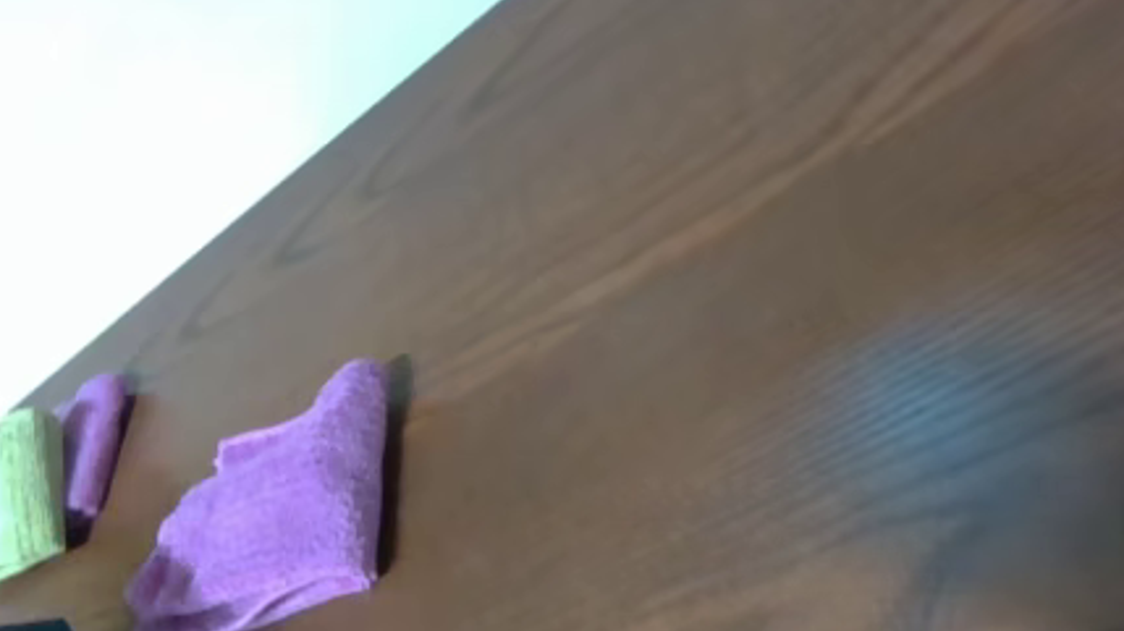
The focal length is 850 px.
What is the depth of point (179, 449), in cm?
60.9
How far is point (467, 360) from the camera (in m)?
0.464
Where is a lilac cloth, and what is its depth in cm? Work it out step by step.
Position in the image: (268, 530)
Edges: (135, 613), (380, 462)
Size in the image = sqrt((380 - 135)^2 + (613 - 462)^2) = 288 px
True size ≈ 15.7 cm
Depth = focal length * true size / size in the image = 850 * 15.7 / 288 = 46.3 cm
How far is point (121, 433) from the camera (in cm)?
67.1
